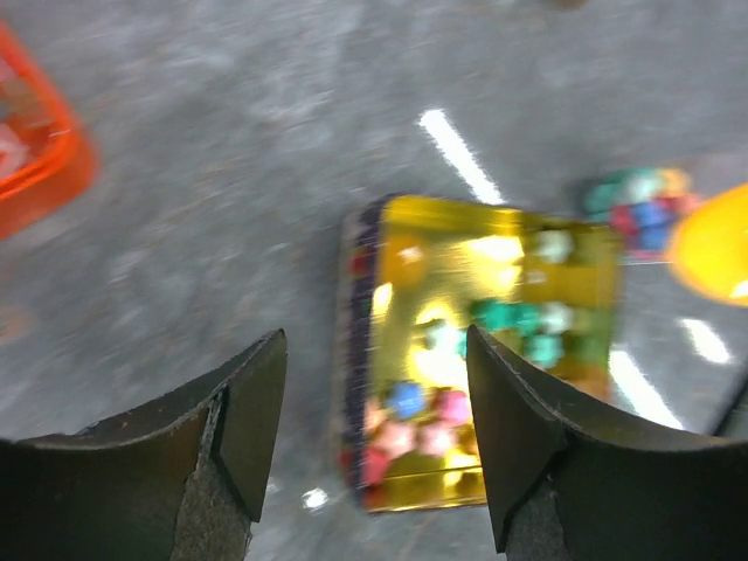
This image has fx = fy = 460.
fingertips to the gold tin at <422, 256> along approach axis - 120mm
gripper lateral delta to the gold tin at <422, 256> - Right by 29mm
